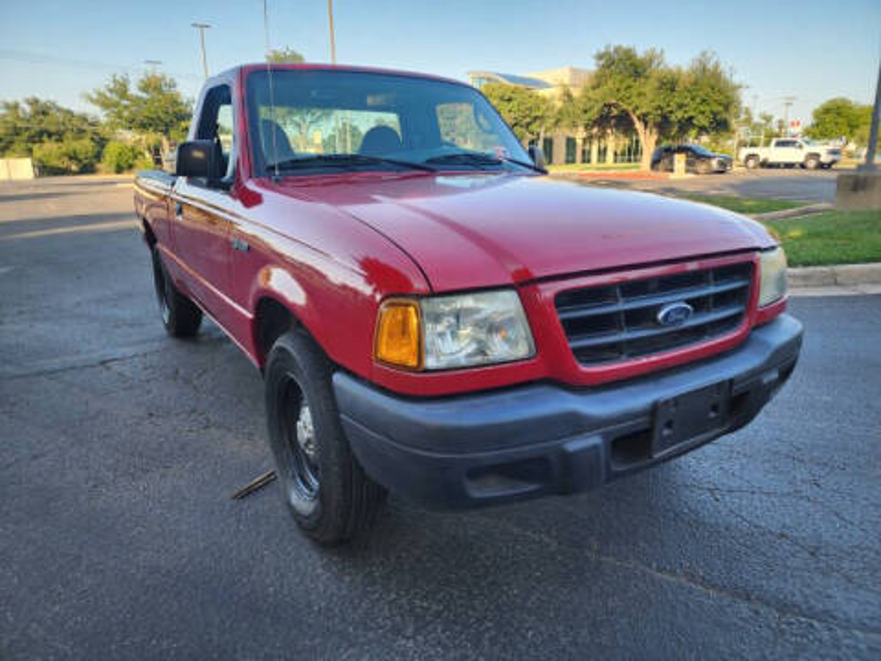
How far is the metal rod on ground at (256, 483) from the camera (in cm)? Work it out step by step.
Edges: (232, 499), (275, 472)
Real span ≈ 22.5 cm
Span in the image = sqrt((275 - 232)^2 + (499 - 472)^2) = 51 px
Focal length ≈ 610 px
Depth = focal length * real span / span in the image = 610 * 22.5 / 51 = 269.1 cm
